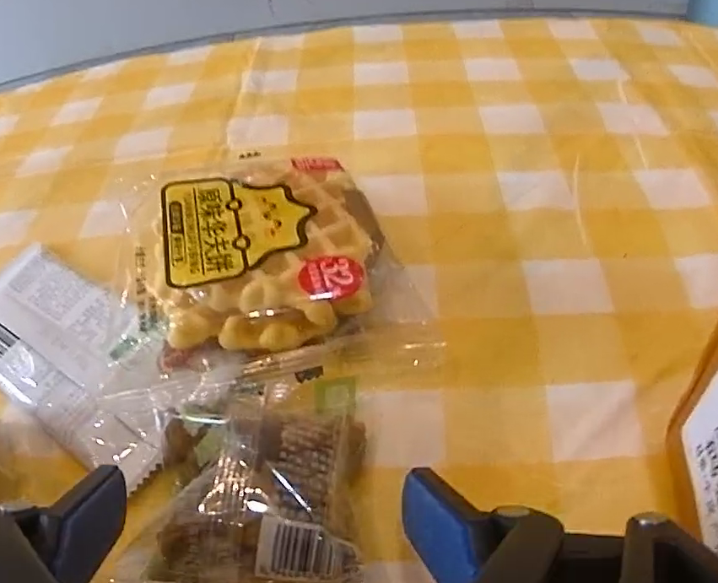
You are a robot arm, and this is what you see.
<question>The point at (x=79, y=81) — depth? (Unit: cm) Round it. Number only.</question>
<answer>38</answer>
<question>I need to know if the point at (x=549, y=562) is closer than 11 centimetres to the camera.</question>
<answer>yes</answer>
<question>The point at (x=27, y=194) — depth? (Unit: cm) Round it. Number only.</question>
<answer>29</answer>
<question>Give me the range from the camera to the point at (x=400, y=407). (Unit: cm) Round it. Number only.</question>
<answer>19</answer>
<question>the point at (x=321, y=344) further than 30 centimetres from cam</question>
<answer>no</answer>
